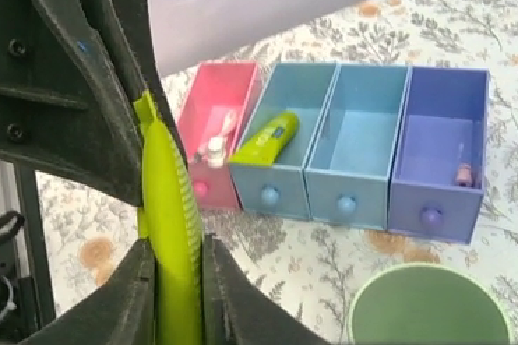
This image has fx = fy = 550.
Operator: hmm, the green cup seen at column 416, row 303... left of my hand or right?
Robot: It's right for the green cup seen at column 416, row 303.
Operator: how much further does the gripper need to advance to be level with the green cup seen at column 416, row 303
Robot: Still 3.4 inches.
